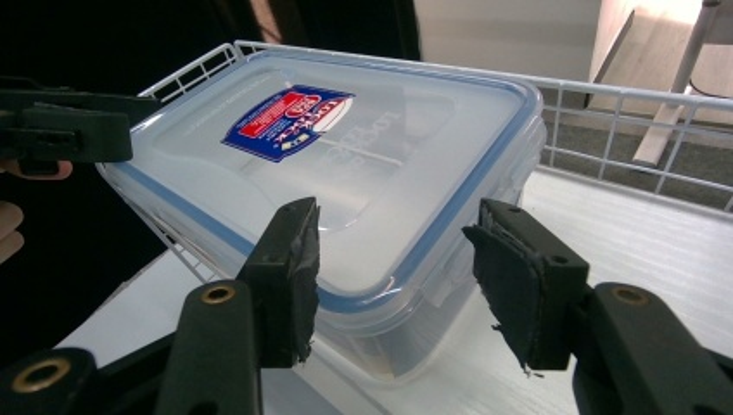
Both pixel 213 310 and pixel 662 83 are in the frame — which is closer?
pixel 213 310

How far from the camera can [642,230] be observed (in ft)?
1.298

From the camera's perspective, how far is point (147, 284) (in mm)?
506

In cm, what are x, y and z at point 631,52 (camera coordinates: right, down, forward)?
(116.8, -67.8, 163.7)

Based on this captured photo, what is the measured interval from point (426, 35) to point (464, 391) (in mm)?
1702

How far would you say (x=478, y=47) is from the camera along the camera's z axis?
5.366 ft

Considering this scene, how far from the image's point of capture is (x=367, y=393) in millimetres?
329

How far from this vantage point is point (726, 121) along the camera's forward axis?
1358 millimetres

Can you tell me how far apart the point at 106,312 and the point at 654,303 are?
0.588 m

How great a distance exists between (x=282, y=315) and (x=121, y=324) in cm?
50.9

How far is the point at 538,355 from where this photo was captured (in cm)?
7.8

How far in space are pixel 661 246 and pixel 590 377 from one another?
40.4 centimetres

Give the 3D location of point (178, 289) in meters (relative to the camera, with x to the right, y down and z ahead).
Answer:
(-0.242, 0.107, 0.486)

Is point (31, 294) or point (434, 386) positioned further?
point (31, 294)

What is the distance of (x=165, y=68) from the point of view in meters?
1.139

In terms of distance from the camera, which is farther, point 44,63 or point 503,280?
point 44,63

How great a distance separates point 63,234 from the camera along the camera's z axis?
1.055 meters
